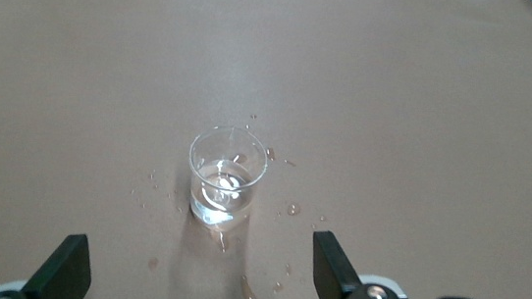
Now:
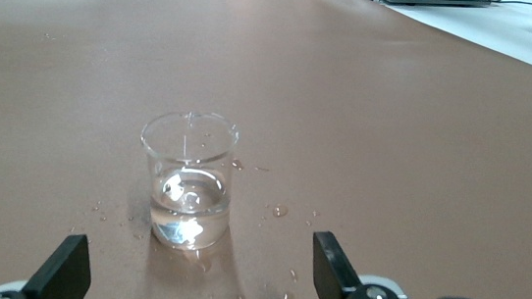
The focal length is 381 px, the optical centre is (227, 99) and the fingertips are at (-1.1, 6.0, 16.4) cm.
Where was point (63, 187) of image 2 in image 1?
[128, 150]
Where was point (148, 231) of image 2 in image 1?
[187, 206]
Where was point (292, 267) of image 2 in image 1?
[289, 261]
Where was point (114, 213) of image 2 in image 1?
[164, 183]
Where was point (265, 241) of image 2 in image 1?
[275, 234]
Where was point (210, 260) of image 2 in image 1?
[229, 242]
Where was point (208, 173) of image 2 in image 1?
[238, 179]
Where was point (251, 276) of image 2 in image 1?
[257, 262]
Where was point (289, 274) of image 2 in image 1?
[285, 266]
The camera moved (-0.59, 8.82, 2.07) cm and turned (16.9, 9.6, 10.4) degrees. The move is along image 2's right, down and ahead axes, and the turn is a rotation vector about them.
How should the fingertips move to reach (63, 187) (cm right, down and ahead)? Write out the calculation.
In image 1: (128, 150)
Lens distortion: small
Without the rotation = (128, 150) rotated by (-16.9, -9.6, -10.4) degrees = (66, 307)
Shift in y = 307 − 187 = 120 px
Pixels from centre = 307 − 99 = 208 px
Depth = (focal length × move down − pixels from centre × move ahead) ÷ shift = (381 × 8.82 − 208 × 2.07) ÷ 120 = (3360.42 − 430.56) ÷ 120 = 2929.86 ÷ 120 = 24.4 cm
Right of the camera = (x − centre x) × depth ÷ focal length = (63 − 227) × 24.4 ÷ 381 = -10.5 cm
Down from the camera = (y − centre y) × depth ÷ focal length = (187 − 99) × 24.4 ÷ 381 = 5.6 cm
Offset = (right, down, depth) − fingertips = (-10.5, 5.6, 24.4) − (-1.1, 6.0, 16.4) = (-9.4, -0.4, 8.0) cm
Between the fingers? no
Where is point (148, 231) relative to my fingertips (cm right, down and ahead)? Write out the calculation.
In image 1: (187, 206)
Lens distortion: small
Without the rotation = (187, 206) rotated by (-16.9, -9.6, -10.4) degrees = (145, 361)
Shift in y = 361 − 231 = 130 px
Pixels from centre = 361 − 99 = 262 px
Depth = (focal length × move down − pixels from centre × move ahead) ÷ shift = (381 × 8.82 − 262 × 2.07) ÷ 130 = (3360.42 − 542.34) ÷ 130 = 2818.08 ÷ 130 = 21.7 cm
Right of the camera = (x − centre x) × depth ÷ focal length = (148 − 227) × 21.7 ÷ 381 = -4.5 cm
Down from the camera = (y − centre y) × depth ÷ focal length = (231 − 99) × 21.7 ÷ 381 = 7.5 cm
Offset = (right, down, depth) − fingertips = (-4.5, 7.5, 21.7) − (-1.1, 6.0, 16.4) = (-3.4, 1.5, 5.3) cm
Between the fingers? no
